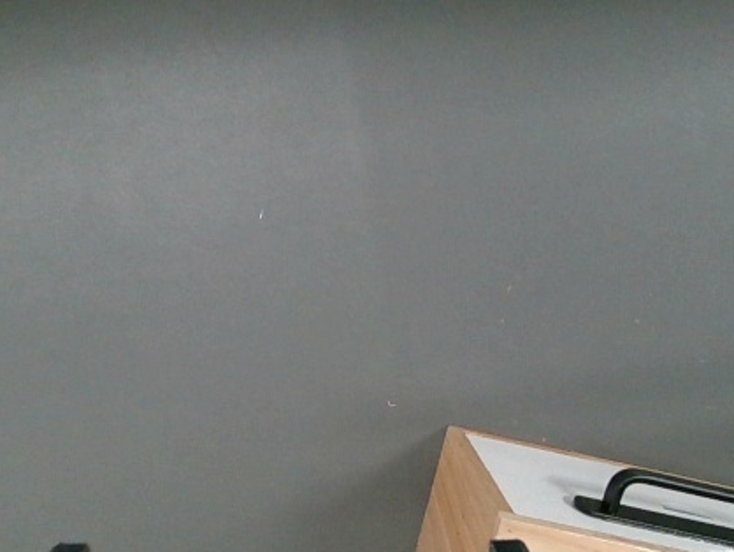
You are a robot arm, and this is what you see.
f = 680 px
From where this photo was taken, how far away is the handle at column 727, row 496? Maybe 45.4 cm.
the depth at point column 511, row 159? The camera is 60.5 cm from point column 511, row 159.
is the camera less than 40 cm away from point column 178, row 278 no
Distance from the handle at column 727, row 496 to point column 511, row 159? 31.3 cm
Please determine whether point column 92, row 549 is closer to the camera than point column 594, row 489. no
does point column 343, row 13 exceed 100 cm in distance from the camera no
